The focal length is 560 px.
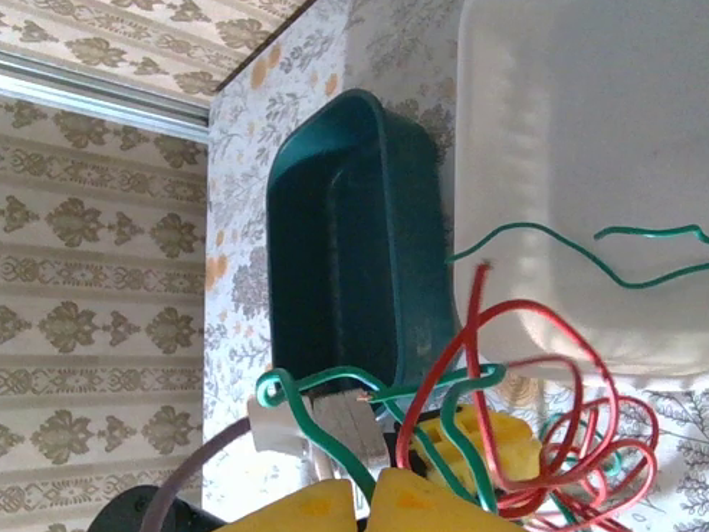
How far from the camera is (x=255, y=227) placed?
66.3cm

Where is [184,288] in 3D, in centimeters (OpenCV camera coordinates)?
(-25.3, 3.4, 83.4)

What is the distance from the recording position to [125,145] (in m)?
0.82

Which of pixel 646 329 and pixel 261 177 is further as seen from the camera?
pixel 261 177

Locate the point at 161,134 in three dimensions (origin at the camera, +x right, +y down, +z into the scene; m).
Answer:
(-0.291, -0.198, 0.852)

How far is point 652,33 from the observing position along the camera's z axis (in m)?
0.31

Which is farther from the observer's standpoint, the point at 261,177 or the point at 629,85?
the point at 261,177

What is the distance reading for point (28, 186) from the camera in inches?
28.63

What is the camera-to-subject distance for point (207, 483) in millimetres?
706

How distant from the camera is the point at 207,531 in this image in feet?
0.80

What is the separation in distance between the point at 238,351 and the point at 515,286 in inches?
16.59

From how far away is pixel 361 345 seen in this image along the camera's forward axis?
0.48 meters

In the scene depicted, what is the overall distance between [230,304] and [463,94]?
45.3 centimetres

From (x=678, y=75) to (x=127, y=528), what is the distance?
35.0cm

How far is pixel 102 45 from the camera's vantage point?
701 mm

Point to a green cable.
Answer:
[315,432]

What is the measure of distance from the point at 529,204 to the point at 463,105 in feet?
0.24
